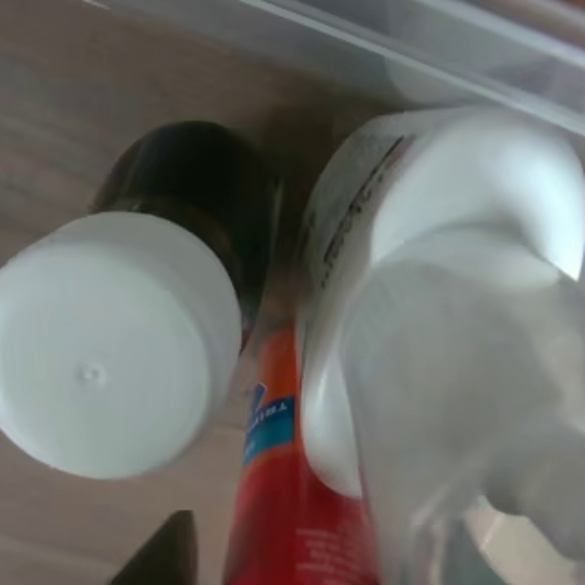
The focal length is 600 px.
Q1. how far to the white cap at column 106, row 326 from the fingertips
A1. Something like 5.0cm.

